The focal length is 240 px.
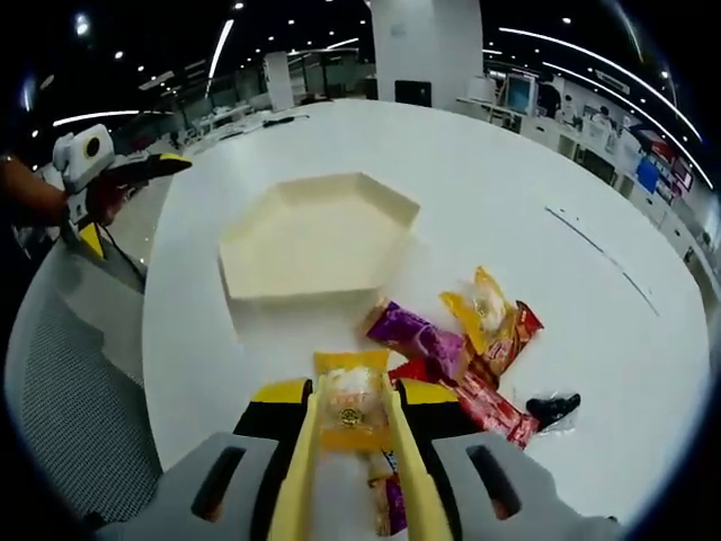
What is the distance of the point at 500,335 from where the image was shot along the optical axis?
14.7 centimetres

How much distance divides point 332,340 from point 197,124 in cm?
648.4

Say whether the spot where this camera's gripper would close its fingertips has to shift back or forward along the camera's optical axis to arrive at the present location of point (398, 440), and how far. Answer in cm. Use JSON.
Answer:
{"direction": "back", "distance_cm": 6.3}

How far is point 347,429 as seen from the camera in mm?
121

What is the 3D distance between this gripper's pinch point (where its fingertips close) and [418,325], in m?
0.047

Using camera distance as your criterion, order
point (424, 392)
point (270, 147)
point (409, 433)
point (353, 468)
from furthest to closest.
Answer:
point (270, 147) → point (353, 468) → point (424, 392) → point (409, 433)

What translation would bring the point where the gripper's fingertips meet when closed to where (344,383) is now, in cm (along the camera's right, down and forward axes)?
(-1.8, 0.8, 0.4)

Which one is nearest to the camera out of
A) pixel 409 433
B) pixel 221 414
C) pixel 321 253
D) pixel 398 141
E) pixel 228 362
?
pixel 409 433

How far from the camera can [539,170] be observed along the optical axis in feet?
1.323

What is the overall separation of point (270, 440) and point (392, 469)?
9.0 cm

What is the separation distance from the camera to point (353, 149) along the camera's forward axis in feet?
1.543

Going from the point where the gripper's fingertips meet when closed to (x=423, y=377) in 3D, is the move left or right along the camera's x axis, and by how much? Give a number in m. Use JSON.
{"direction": "right", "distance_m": 0.032}

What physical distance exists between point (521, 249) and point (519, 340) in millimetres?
134

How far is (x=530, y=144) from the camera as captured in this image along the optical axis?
57.3cm

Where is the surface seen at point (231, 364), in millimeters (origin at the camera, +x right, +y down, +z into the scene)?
(-101, 72, 166)

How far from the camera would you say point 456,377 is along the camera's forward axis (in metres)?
0.131

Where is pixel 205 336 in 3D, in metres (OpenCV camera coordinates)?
(-0.138, 0.056, 0.184)

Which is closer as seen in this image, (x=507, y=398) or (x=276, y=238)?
(x=507, y=398)

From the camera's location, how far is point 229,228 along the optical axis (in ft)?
0.815

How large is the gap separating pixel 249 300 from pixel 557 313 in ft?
0.909

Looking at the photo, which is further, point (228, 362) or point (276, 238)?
point (276, 238)

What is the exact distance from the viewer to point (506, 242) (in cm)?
23.7

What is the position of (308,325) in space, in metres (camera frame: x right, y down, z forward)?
(-0.039, 0.040, 0.188)

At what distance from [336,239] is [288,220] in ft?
0.256

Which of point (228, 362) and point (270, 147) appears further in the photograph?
point (270, 147)

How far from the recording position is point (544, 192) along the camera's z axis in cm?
32.8

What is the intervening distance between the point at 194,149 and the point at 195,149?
14 millimetres
